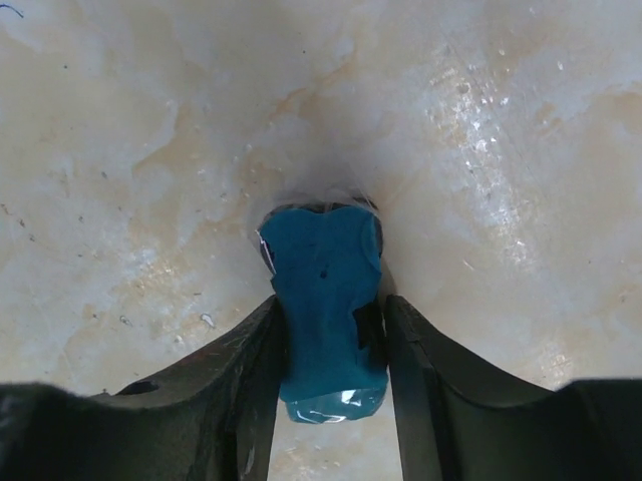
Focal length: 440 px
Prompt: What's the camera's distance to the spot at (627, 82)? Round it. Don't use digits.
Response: Twelve centimetres

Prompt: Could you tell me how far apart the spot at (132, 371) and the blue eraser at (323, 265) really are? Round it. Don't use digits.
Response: Nine centimetres

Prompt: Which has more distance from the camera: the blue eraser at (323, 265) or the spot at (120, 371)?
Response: The spot at (120, 371)

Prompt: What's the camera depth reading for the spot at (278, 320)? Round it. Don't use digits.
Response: Thirteen centimetres

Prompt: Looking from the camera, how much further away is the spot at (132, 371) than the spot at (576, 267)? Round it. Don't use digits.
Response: Three centimetres

